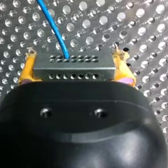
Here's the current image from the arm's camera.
point-to-point distance the spot at (49, 144)–the connector @ (73, 68) = 59mm
point-to-point distance the spot at (24, 15)–the spot at (71, 74) = 172mm
the spot at (24, 15) z-depth = 257mm
camera-to-connector @ (73, 68) distance = 119mm
the spot at (55, 89) / the spot at (94, 32) distance = 178mm
viewer distance to the spot at (127, 26) = 243mm
closest to lens, the spot at (49, 144) or the spot at (55, 89) = the spot at (49, 144)
estimated 3D distance, the spot at (127, 26) to the spot at (33, 125) = 200mm
